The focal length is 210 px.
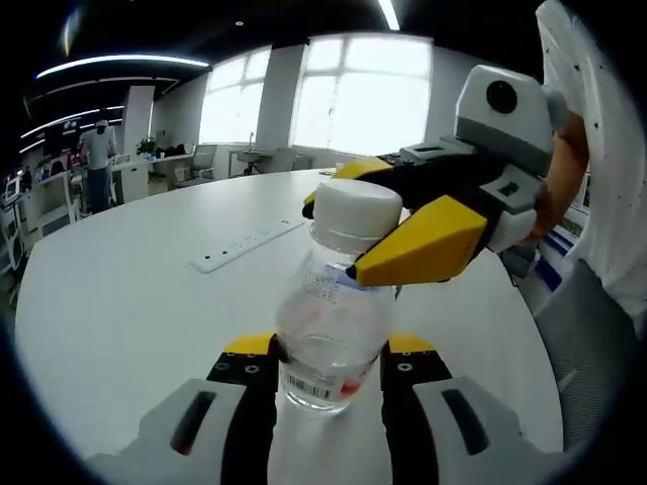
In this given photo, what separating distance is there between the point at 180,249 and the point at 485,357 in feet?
1.721

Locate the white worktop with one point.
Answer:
[132, 293]

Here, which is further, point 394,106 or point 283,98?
point 283,98

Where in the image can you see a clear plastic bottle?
(334, 323)

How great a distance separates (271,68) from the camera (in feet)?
7.851

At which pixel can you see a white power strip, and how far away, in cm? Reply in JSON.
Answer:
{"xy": [248, 245], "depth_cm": 38.6}

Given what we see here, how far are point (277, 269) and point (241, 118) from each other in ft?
12.065

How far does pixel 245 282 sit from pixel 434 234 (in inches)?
10.99

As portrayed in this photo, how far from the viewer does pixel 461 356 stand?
0.657 ft

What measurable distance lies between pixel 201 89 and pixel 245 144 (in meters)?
2.138

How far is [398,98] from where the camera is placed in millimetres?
2008

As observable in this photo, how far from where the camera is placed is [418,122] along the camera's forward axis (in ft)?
6.659

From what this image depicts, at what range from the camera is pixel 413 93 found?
75.22 inches

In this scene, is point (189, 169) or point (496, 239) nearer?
point (496, 239)

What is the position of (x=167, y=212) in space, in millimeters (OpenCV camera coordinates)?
(-459, -78, 469)

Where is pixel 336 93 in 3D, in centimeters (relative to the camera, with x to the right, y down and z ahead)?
(8.2, -189.9, 228.2)

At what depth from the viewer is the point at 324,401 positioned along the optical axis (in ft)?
0.328

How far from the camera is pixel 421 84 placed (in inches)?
71.86

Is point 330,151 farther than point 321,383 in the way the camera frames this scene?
Yes

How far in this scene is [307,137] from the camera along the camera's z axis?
8.740ft
